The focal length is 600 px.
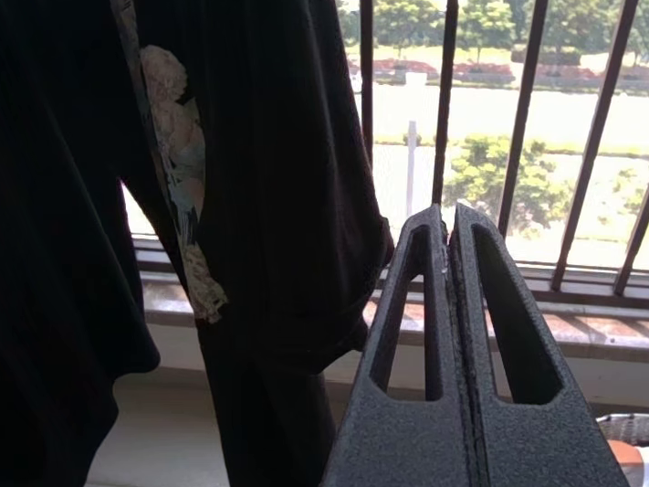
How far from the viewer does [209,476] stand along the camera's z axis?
1.40 m

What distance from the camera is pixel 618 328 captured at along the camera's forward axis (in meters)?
1.26

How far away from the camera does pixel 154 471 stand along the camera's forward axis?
4.673 feet

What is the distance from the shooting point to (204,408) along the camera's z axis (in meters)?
1.52

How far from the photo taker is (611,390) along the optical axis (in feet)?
4.33

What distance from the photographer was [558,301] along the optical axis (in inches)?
50.91

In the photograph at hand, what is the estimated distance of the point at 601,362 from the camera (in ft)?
4.13

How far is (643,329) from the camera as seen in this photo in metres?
1.26
